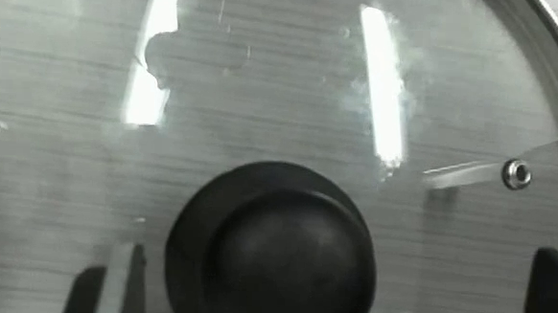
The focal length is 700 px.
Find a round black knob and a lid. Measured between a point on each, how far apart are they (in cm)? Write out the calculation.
Round black knob: pixel (270, 252), depth ~ 17.9 cm
Lid: pixel (236, 73), depth ~ 22.4 cm
Gap across the image ~ 5.4 cm
Depth gap = 22.4 - 17.9 = 4.5 cm
Straight-line distance = sqrt(gap across the image**2 + depth gap**2) = sqrt(5.4**2 + 4.5**2) = 7.0 cm
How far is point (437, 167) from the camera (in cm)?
23.2
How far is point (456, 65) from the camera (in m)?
0.231
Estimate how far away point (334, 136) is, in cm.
22.8
